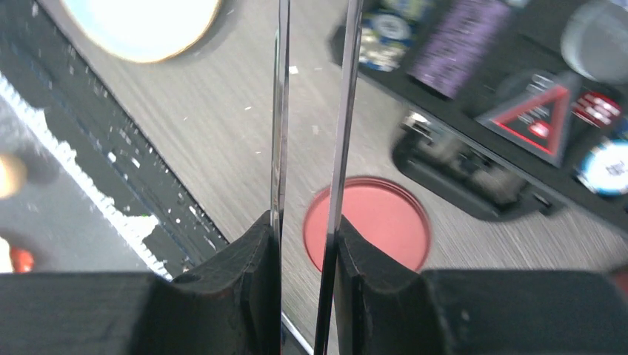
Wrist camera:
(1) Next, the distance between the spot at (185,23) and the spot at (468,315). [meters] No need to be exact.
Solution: 0.36
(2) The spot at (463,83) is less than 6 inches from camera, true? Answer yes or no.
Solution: no
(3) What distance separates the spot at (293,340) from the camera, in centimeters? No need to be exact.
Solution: 44
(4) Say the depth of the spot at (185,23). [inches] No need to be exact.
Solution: 13
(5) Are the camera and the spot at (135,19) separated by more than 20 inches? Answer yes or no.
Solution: no
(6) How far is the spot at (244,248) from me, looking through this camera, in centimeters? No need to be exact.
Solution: 10
